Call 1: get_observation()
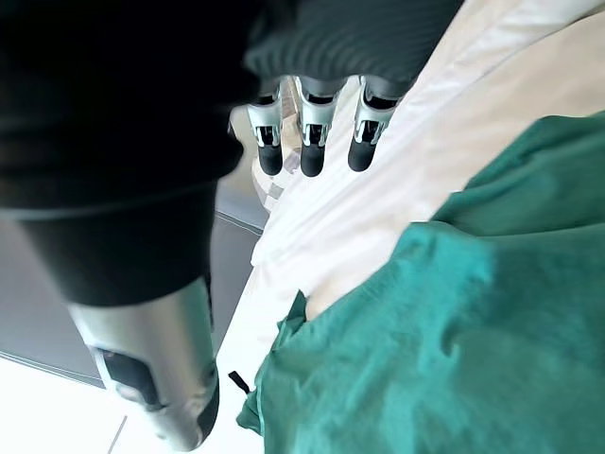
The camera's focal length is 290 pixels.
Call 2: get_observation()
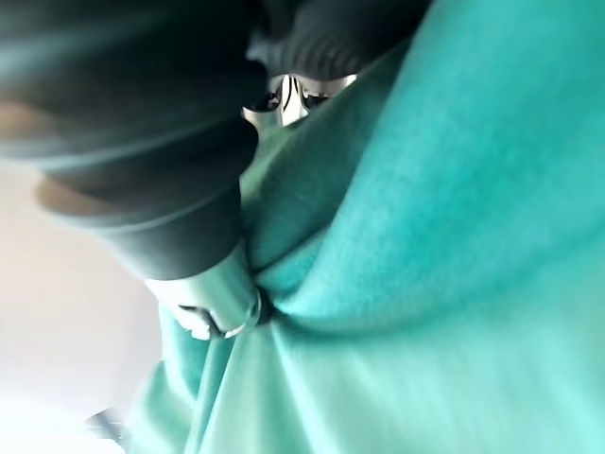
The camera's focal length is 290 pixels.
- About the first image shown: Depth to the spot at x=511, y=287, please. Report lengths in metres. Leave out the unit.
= 0.160
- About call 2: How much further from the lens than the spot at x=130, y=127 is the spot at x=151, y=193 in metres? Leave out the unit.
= 0.021
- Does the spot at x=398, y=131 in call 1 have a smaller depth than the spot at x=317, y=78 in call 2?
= nope
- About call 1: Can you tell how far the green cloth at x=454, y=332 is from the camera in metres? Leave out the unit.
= 0.182
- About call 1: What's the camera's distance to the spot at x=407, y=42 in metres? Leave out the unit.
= 0.071
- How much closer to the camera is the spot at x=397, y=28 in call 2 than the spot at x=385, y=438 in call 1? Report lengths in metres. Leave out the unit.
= 0.103
